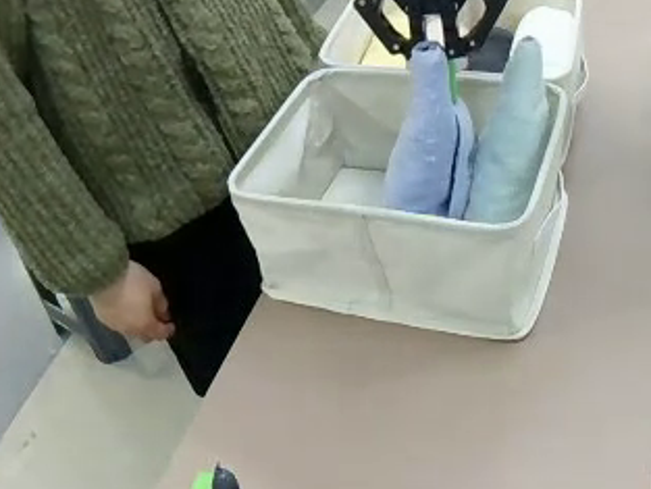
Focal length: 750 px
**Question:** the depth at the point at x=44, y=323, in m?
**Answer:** 2.117 meters

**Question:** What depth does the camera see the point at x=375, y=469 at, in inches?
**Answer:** 23.8 inches

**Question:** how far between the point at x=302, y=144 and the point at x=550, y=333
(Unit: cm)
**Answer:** 32.4 centimeters

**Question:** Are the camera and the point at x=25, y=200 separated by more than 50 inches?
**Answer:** no

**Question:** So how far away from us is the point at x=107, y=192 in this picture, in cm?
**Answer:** 74.5 centimeters

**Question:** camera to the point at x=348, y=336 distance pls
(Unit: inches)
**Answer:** 28.0 inches

